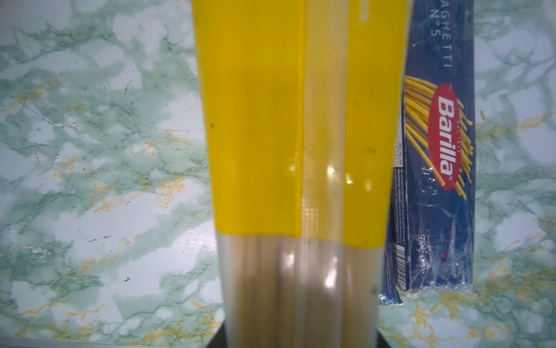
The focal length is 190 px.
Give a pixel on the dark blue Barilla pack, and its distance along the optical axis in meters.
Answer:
(442, 135), 0.162 meters

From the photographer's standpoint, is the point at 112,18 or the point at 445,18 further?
the point at 112,18

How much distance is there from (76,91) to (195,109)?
12.9cm

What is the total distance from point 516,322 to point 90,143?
497 mm

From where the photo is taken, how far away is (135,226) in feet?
0.696

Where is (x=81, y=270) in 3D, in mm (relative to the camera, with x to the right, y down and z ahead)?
(-230, 103, 216)

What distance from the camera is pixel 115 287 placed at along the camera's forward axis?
0.709 ft

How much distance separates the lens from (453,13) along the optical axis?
0.163 m

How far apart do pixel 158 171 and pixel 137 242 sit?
0.077 meters

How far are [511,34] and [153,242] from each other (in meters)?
0.428

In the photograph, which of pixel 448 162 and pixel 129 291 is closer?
pixel 448 162

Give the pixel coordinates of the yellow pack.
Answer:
(270,135)

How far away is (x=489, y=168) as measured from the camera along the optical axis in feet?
0.672

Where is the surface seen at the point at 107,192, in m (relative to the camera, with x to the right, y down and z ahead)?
(-0.196, 0.022, 0.211)

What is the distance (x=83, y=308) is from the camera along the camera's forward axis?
218 millimetres

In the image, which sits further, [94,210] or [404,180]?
[94,210]

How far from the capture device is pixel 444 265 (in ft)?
0.549

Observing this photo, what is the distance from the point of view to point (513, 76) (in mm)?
200

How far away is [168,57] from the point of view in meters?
0.203
